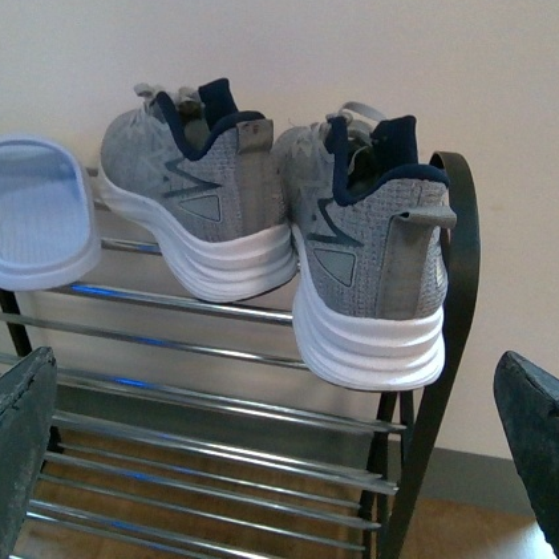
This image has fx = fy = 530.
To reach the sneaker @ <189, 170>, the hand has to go left.
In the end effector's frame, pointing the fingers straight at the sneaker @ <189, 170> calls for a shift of 35 mm to the left and 50 mm down.
